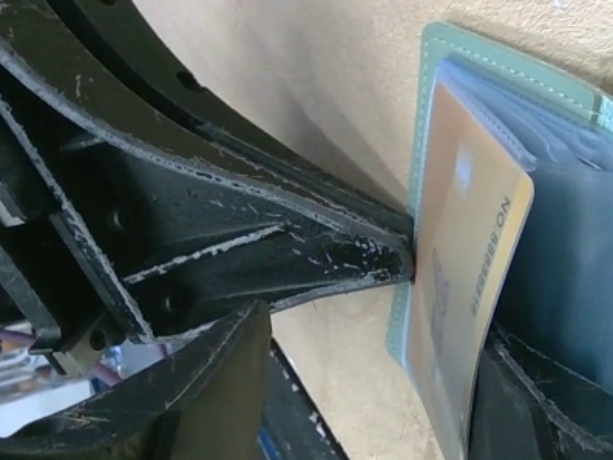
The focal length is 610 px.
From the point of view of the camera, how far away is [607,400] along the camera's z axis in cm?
8.4

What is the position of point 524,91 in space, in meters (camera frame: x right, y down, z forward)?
(0.046, -0.029, 0.124)

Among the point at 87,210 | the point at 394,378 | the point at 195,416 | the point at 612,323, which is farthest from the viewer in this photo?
the point at 394,378

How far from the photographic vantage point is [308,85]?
0.215 m

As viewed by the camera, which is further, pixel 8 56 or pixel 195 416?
pixel 8 56

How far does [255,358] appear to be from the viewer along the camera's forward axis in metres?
0.131

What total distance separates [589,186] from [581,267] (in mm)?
17

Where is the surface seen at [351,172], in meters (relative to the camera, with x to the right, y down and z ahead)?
(0.015, -0.019, 0.199)

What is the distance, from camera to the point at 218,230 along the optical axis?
171 mm

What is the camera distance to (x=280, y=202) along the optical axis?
0.159 m

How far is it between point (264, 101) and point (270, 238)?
9.8cm

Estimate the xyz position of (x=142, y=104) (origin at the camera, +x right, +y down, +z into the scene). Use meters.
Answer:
(-0.042, -0.033, 0.162)

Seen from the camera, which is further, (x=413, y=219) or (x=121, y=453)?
(x=413, y=219)

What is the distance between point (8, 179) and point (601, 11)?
137 millimetres

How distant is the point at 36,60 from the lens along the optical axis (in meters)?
0.147

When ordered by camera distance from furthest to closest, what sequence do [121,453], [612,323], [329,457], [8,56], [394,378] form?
1. [329,457]
2. [394,378]
3. [8,56]
4. [612,323]
5. [121,453]

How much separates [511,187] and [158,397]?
0.221ft

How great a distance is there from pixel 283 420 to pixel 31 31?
21.2 centimetres

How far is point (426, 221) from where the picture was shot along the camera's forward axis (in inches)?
5.96

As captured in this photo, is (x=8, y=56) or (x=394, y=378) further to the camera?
(x=394, y=378)

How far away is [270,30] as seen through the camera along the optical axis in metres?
0.232

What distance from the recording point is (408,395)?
196 mm

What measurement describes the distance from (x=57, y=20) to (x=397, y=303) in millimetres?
120
